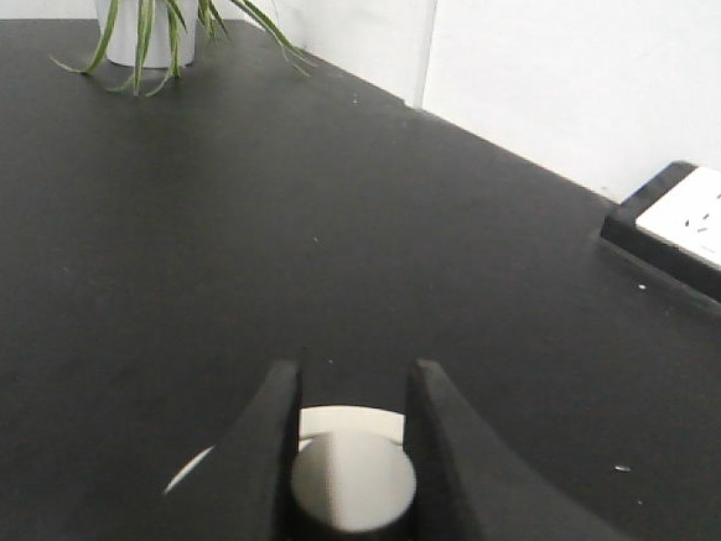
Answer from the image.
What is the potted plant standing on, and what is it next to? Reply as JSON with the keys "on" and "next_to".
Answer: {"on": "black surface", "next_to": "white wall"}
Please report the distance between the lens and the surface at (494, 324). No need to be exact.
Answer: The surface at (494, 324) sits about 18 inches away.
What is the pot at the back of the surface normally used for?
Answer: Holding a growing plant
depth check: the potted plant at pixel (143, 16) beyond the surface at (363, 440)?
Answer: Yes
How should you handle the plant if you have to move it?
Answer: Grip it by the pot and keep it upright, taking care not to pull or crush the long leaves.
